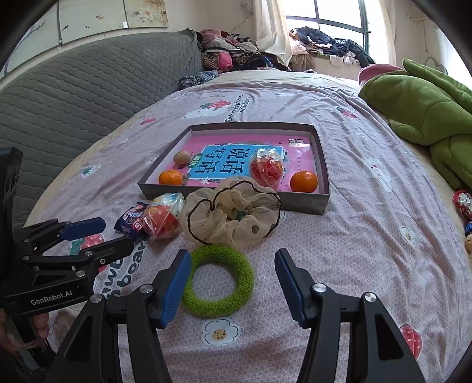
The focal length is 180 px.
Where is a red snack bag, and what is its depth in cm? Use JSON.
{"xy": [266, 168], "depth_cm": 23.4}
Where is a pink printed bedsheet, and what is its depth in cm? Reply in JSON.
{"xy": [368, 235], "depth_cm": 18.4}
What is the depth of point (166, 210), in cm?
20.2
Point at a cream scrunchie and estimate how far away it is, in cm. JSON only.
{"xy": [230, 218], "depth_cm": 19.4}
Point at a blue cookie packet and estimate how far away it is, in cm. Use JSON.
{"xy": [131, 221], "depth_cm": 23.1}
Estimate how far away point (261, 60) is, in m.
1.440
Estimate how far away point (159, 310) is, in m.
0.066
